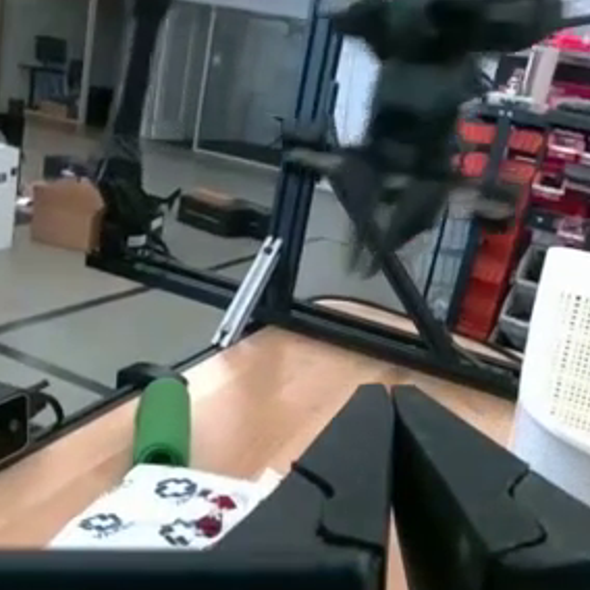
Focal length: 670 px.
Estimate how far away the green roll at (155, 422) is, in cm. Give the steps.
True span ≈ 3.9 cm
Opposite edges: (136, 422), (190, 422)
Apparent span = 190 − 136 = 54 px
Depth = focal length × true span / apparent span = 670 × 3.9 / 54 = 48.4 cm
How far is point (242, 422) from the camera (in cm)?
57.3
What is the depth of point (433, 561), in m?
0.076
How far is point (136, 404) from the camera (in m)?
0.568
